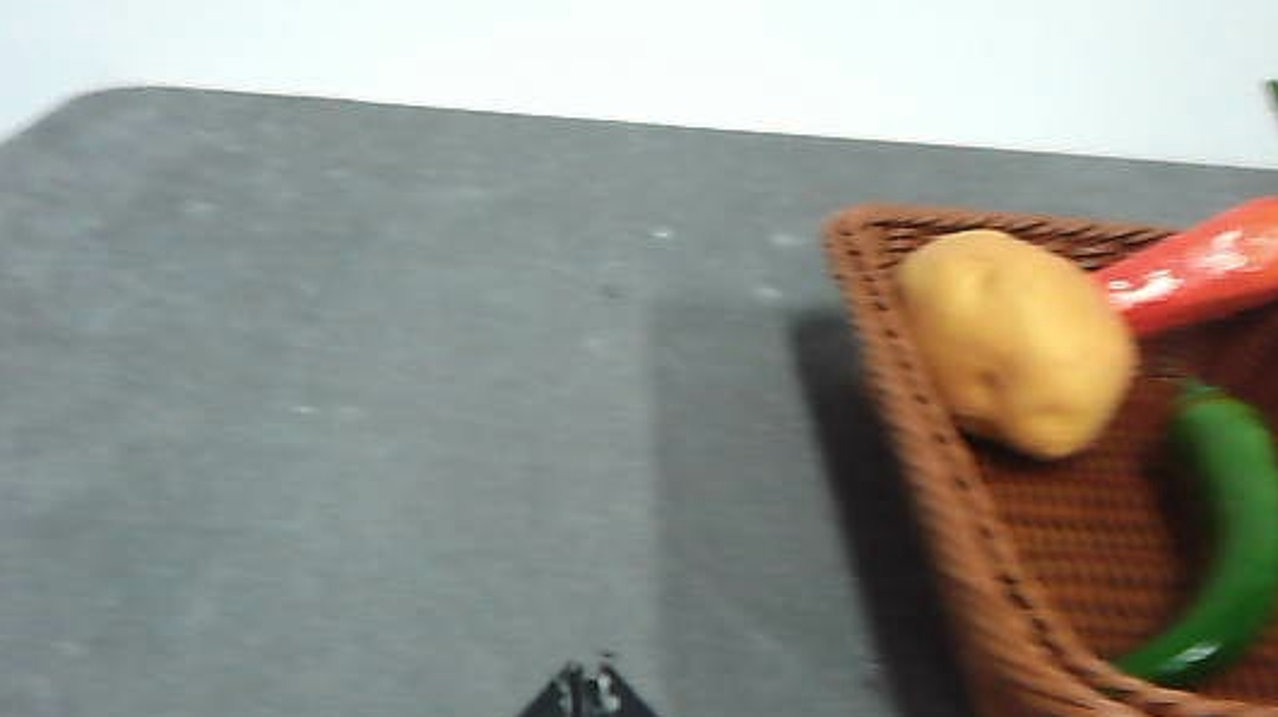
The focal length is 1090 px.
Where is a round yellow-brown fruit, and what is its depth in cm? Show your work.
Location: (1026, 338)
Endpoints: (953, 234), (1084, 444)
Apparent span = sqrt((1084 - 953)^2 + (444 - 234)^2) = 248 px
True span: about 8.7 cm
Depth = focal length * true span / apparent span = 1090 * 8.7 / 248 = 38.2 cm
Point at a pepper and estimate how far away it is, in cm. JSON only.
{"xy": [1238, 535], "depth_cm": 31.7}
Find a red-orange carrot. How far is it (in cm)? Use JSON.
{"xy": [1219, 263], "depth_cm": 40.8}
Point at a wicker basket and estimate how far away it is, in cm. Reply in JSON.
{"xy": [956, 602], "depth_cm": 25.2}
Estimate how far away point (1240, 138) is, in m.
0.737
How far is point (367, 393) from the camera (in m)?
0.410
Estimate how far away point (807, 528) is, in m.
0.363
